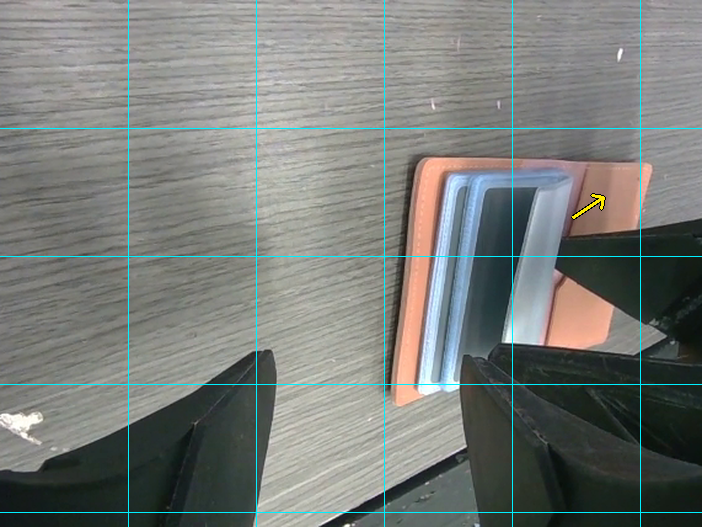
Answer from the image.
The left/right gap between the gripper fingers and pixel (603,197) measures 11.8 centimetres to the right.
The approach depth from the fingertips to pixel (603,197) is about 12.5 centimetres.
